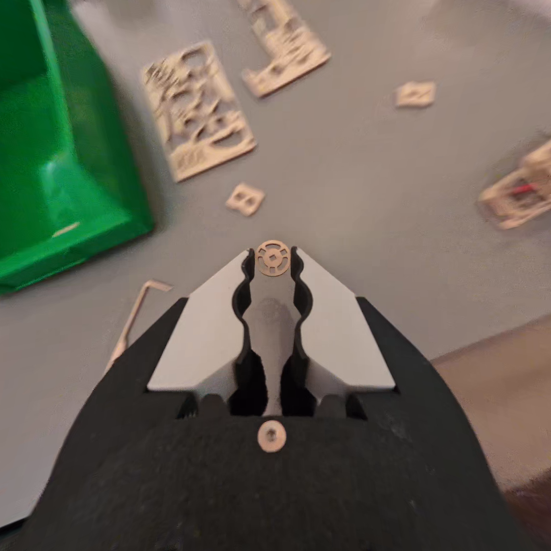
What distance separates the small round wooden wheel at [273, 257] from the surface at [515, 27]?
36.8 cm

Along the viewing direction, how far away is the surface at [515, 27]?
24.3 cm

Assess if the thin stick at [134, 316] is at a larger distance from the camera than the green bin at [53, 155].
No

